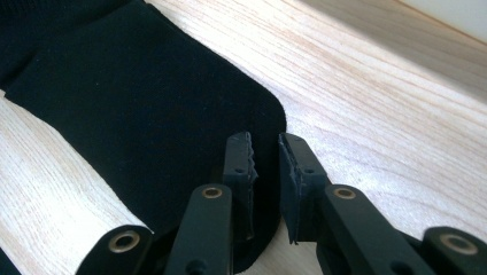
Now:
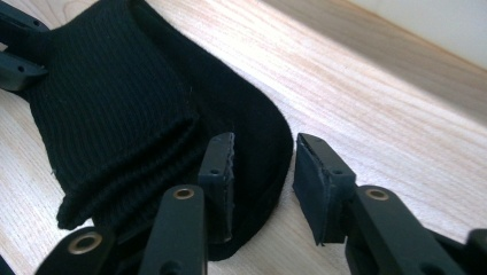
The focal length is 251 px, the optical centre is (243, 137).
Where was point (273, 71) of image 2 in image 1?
[266, 48]
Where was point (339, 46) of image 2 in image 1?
[334, 21]
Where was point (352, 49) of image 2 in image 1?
[347, 25]
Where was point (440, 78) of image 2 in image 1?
[440, 54]
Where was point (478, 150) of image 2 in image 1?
[477, 128]
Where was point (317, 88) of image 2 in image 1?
[310, 66]
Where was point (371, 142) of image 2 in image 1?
[365, 121]
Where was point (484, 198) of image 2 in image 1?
[481, 178]
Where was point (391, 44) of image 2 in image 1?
[388, 18]
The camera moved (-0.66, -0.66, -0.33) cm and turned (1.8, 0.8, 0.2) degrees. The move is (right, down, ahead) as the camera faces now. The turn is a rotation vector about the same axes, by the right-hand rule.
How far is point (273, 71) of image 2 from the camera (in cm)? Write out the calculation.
In image 1: (266, 48)
Lens distortion: small
With the camera's turn undone = (266, 48) rotated by (-1.8, -0.8, -0.2) degrees = (262, 57)
Disparity in y = 57 - 71 = -14 px
Pixels from centre = 57 - 137 = -80 px
Depth = (focal length * move down - pixels from centre * move ahead) / disparity = (251 * (-0.66) - (-80) * (-0.33)) / (-14) = (-165.66 - 26.4) / (-14) = -192.06 / (-14) = 13.7 cm
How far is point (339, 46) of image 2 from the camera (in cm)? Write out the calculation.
In image 1: (334, 21)
Lens distortion: small
With the camera's turn undone = (334, 21) rotated by (-1.8, -0.8, -0.2) degrees = (328, 31)
Disparity in y = 31 - 46 = -15 px
Pixels from centre = 31 - 137 = -106 px
Depth = (focal length * move down - pixels from centre * move ahead) / disparity = (251 * (-0.66) - (-106) * (-0.33)) / (-15) = (-165.66 - 34.98) / (-15) = -200.64 / (-15) = 13.4 cm
